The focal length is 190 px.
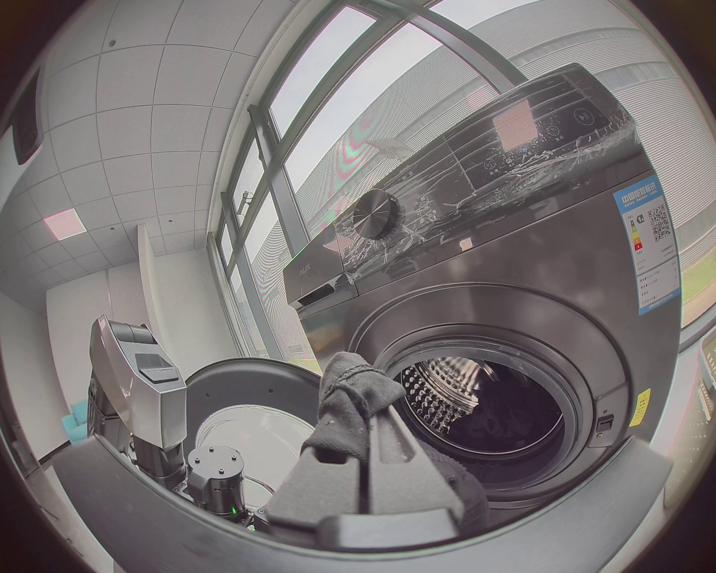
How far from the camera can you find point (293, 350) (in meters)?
1.97

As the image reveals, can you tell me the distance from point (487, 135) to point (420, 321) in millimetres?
209

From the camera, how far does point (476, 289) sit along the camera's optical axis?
17.4 centimetres

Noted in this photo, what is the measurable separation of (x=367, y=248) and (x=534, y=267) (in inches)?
7.14

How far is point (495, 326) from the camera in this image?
0.17 meters

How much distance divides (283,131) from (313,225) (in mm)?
1150

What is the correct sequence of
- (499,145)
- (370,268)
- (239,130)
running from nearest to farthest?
(499,145) < (370,268) < (239,130)

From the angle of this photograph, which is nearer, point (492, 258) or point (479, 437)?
point (492, 258)

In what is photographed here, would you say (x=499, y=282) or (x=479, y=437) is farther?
(x=479, y=437)

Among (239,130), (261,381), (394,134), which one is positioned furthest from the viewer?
(239,130)

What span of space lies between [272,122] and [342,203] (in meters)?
1.51

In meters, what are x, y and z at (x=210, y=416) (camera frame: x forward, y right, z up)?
(0.264, -0.279, -0.245)

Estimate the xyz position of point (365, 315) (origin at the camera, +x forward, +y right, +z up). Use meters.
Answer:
(0.281, 0.009, -0.043)

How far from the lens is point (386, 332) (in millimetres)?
268

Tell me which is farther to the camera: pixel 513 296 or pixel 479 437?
pixel 479 437

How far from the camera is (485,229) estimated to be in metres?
0.15

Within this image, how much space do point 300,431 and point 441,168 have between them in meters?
0.43

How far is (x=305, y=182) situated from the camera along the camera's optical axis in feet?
4.38

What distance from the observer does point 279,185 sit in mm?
1407

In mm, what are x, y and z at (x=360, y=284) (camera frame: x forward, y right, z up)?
(267, 2, 2)

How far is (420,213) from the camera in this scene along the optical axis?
186mm

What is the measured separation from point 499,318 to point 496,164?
0.14m

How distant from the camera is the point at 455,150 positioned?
0.15 meters
